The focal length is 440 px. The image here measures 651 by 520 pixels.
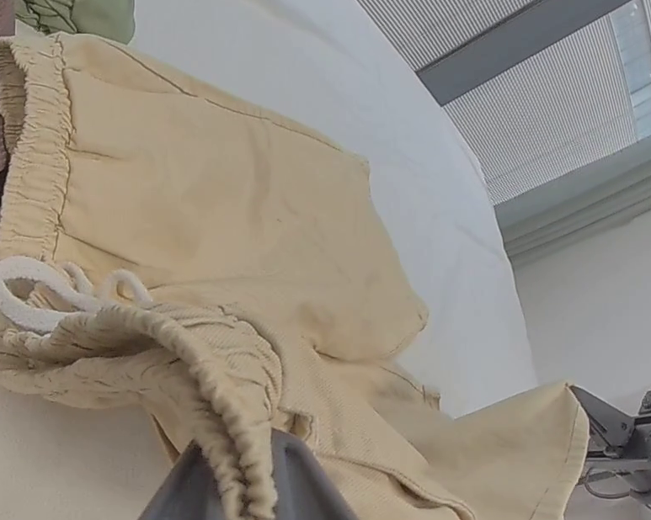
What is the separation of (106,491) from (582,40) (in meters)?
1.78

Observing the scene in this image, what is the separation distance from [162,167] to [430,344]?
0.45 m

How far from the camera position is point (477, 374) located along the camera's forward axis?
0.72 metres

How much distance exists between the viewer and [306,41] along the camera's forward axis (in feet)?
1.98

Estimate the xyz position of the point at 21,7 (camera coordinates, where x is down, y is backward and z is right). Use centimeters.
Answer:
(-16.3, -20.8, -19.2)

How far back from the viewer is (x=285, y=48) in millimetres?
530

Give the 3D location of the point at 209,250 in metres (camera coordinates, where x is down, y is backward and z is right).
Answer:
(-0.006, -0.274, -0.074)

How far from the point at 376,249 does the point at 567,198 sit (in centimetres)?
163.5

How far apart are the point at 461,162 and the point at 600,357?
4.068 ft

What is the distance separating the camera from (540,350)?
79.54 inches

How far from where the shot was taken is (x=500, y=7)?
4.348 ft

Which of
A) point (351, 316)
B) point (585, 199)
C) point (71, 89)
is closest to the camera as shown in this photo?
point (71, 89)

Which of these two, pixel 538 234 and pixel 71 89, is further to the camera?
pixel 538 234

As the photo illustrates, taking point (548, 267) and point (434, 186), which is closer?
point (434, 186)

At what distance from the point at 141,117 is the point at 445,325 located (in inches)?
21.43

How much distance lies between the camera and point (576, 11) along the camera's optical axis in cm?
122.3

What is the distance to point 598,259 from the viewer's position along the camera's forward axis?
6.535 ft

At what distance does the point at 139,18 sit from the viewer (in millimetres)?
307

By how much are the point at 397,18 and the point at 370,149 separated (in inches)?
37.59

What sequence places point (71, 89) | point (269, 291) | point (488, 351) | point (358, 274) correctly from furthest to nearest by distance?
point (488, 351)
point (358, 274)
point (269, 291)
point (71, 89)

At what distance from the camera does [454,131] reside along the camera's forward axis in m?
1.48

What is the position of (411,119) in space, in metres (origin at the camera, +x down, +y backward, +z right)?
(-0.315, -0.973, 0.203)

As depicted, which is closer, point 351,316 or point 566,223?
point 351,316
